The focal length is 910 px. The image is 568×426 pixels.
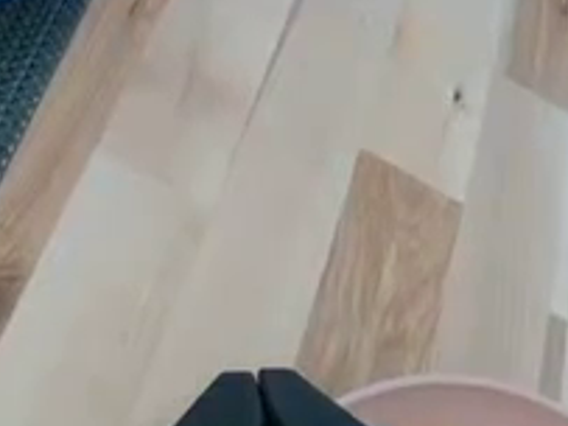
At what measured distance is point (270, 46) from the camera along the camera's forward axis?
1.139 feet

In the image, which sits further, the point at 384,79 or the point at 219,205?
the point at 384,79

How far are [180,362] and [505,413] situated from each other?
0.340ft

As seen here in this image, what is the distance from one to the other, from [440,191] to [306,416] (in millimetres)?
270

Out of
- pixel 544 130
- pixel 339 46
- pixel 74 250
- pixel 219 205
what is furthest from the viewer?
pixel 544 130

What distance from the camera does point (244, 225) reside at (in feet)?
1.00

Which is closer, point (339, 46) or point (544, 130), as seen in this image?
point (339, 46)

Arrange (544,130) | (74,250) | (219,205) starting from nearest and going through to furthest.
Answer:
(74,250) → (219,205) → (544,130)

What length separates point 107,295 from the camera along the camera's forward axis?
271 millimetres

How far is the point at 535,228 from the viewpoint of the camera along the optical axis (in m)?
0.37

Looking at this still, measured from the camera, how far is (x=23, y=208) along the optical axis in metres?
0.27

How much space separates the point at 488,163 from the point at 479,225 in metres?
0.03

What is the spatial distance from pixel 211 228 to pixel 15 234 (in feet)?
0.21

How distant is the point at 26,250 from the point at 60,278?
13mm

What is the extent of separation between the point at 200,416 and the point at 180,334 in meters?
0.19

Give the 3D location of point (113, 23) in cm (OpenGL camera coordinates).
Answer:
(-6.1, 6.6, -31.8)

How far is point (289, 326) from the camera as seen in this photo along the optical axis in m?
0.30

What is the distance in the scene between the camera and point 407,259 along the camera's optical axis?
0.33m

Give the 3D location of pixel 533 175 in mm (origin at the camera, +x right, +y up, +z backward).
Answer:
(99, 15, -379)

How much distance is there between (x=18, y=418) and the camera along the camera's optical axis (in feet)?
0.80

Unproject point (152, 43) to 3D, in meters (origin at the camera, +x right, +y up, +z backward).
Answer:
(-0.048, 0.060, -0.323)

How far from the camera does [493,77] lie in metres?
0.40

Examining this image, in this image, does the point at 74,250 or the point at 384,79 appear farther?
the point at 384,79
